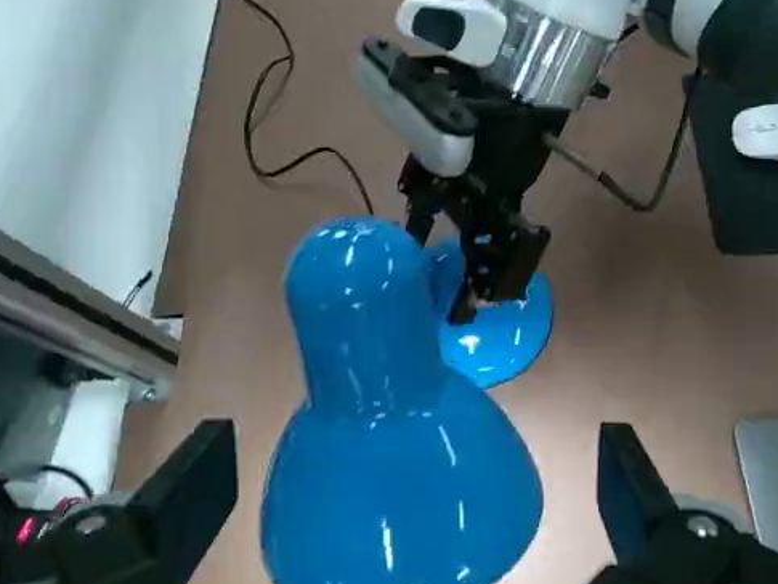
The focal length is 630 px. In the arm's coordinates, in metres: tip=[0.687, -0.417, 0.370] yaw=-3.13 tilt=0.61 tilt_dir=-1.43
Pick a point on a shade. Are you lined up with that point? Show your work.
Shade: at (405, 480)
Where the gripper would land if lowered vertically: (451, 465)
Error right in the picture ≈ -0.015 m
Error up in the picture ≈ -0.005 m
Picture right, in the arm's axes = (cos(yaw), sin(yaw)) = (cos(-3.13), sin(-3.13)) = (-1.000, -0.012)
Picture up, in the arm's axes = (-sin(yaw), cos(yaw)) = (0.012, -1.000)
Move = error right × picture right + error up × picture up = -0.015 × (-1.000, -0.012) + (-0.005) × (0.012, -1.000) = (0.015, 0.005) m
Goal = tip + move = (0.687, -0.417) + (0.015, 0.005) = (0.702, -0.412) m
Distance to move = √(0.015² + 0.005²) = 0.016 m
Lined up (within 0.02 m)? 0.016 < 0.02, so yes
